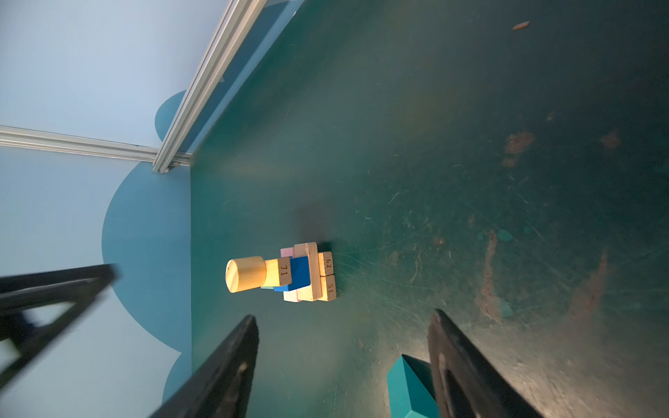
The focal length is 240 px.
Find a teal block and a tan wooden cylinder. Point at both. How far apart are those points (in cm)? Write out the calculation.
Teal block: pixel (412, 401), depth ≈ 17.8 cm
Tan wooden cylinder: pixel (245, 270), depth ≈ 22.8 cm
Difference in the image plane ≈ 16.5 cm
Depth difference = 22.8 − 17.8 = 5.0 cm
Distance = √(difference in the image plane² + depth difference²) = √(16.5² + 5.0²) = 17.2 cm
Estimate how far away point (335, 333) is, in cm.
26.9
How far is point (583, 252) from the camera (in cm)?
13.4
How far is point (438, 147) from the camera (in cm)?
19.7
